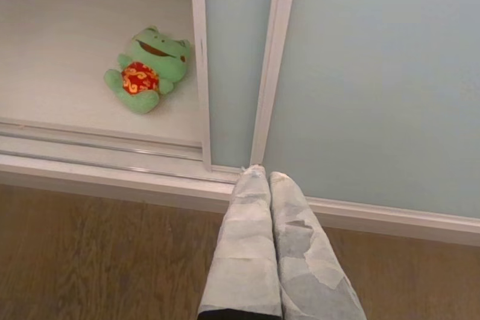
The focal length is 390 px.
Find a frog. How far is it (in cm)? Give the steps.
Position in the image: (154, 58)
Edge pixels: (122, 102), (172, 39)
Apparent size = √((172 − 122)² + (102 − 39)²) = 80 px
Real size ≈ 15.9 cm
Distance = focal length × real size ÷ apparent size = 390 × 15.9 ÷ 80 = 77.5 cm
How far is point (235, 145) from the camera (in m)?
0.648
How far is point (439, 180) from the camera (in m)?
0.597
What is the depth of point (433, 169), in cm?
57.8
